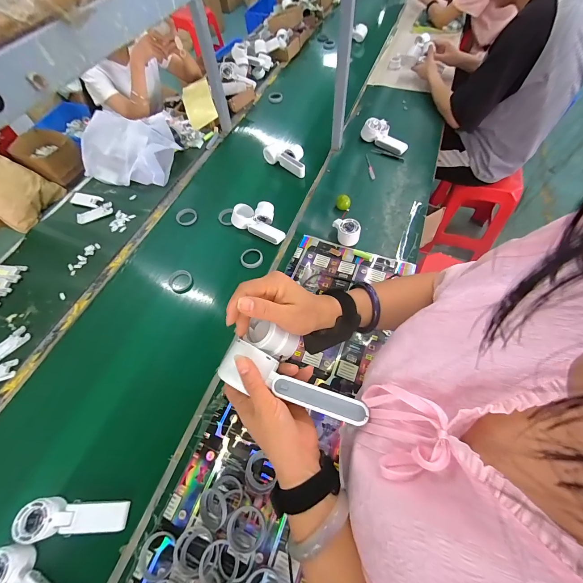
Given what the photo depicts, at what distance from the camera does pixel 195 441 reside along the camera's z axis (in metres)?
0.57

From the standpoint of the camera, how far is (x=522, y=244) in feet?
0.82

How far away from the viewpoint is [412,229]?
2.570ft

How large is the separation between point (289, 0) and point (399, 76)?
3.041 feet

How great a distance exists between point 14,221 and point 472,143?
2.58 metres

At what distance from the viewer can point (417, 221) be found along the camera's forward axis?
79.4 centimetres

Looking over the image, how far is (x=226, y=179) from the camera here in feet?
3.20

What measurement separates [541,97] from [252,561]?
1.42m

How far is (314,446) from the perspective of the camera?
0.30m

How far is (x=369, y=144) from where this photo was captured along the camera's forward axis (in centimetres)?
96.5

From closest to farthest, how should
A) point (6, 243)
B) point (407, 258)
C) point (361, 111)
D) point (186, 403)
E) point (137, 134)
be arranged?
point (186, 403), point (407, 258), point (137, 134), point (361, 111), point (6, 243)

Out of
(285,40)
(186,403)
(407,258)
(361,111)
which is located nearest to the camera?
(186,403)

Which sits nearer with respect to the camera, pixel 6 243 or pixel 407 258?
pixel 407 258

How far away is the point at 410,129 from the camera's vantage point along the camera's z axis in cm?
99.7

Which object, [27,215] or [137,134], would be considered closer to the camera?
[137,134]

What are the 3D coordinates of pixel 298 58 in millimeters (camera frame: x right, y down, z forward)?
(35, -1152, 1395)

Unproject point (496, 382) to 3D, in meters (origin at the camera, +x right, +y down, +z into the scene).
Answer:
(0.153, 0.067, 0.214)

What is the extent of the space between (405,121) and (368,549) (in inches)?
47.23

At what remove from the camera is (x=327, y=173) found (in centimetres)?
91.9

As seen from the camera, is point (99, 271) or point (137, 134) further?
point (137, 134)

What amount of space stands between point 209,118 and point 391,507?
4.169 feet

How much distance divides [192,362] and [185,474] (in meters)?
0.23

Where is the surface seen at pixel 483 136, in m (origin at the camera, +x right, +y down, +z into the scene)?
(0.704, -0.571, 1.034)
